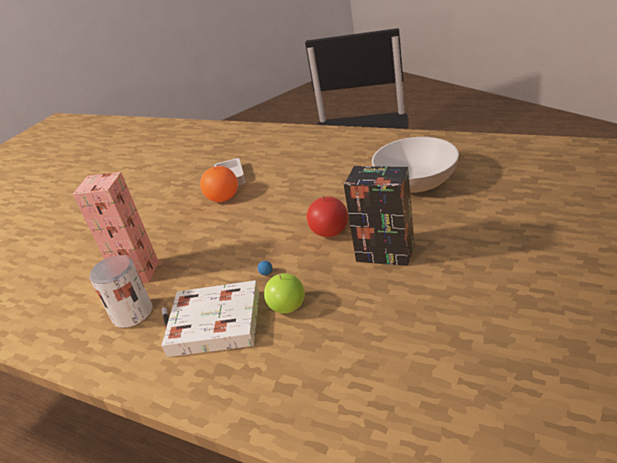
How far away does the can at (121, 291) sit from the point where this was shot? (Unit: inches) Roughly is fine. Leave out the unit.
37
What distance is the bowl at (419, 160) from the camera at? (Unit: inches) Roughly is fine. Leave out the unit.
49
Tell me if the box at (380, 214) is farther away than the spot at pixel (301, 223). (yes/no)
no
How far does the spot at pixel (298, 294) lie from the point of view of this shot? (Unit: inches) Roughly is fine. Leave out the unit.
36
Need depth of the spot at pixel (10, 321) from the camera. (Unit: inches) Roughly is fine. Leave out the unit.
41
